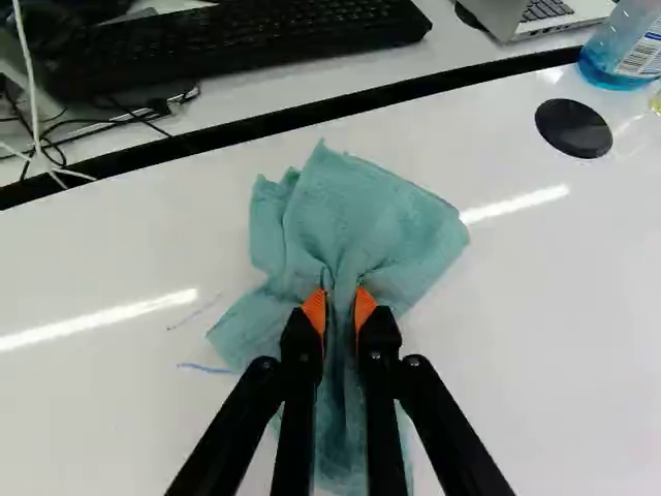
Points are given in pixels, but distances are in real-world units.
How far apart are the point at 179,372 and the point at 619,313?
0.381 metres

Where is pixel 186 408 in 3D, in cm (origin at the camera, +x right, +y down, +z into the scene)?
(-11.9, 11.7, 18.9)

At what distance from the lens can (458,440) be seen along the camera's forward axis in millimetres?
89

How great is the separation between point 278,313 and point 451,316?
0.145m

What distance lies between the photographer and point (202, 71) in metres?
0.277

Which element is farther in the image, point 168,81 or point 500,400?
point 168,81

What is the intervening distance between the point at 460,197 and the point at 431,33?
0.250 m

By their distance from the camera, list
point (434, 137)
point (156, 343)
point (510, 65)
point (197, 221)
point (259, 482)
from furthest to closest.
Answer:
point (510, 65) > point (434, 137) > point (197, 221) > point (156, 343) > point (259, 482)

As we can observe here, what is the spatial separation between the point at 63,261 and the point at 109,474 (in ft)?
0.619

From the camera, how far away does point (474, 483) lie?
3.02 inches

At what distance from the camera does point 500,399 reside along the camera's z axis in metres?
0.191

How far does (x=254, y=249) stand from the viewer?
0.208 metres

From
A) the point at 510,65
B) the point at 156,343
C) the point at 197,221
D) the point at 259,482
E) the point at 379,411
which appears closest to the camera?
the point at 379,411

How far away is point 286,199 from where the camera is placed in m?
0.213

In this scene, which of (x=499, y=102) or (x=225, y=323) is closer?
(x=225, y=323)

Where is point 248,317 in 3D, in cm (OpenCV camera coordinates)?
(-7.0, 4.6, 18.9)

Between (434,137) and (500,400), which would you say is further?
(434,137)

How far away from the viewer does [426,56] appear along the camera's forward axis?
30.9 centimetres

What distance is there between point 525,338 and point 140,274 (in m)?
0.342

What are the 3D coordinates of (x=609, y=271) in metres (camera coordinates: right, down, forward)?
(0.253, 0.013, 0.225)

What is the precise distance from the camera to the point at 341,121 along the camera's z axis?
283 mm

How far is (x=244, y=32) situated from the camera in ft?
0.911

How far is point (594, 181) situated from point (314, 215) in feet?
0.992
